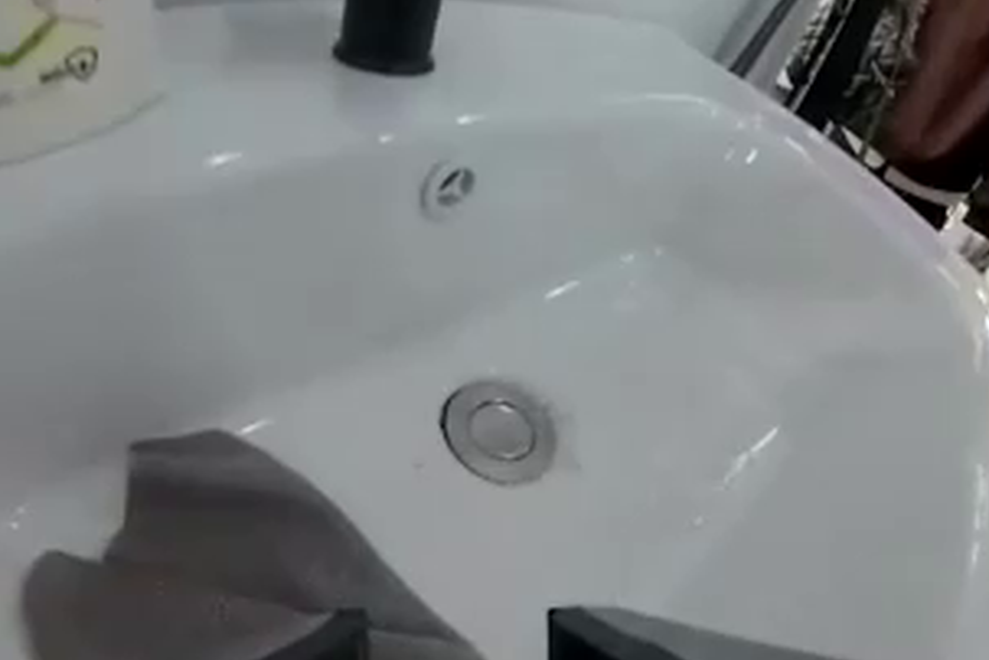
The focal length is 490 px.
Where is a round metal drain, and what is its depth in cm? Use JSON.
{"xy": [497, 426], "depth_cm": 24.5}
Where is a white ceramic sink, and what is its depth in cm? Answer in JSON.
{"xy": [824, 364], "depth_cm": 29.6}
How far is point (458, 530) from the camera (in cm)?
20.8
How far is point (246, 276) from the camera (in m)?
0.16
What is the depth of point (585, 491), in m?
0.24
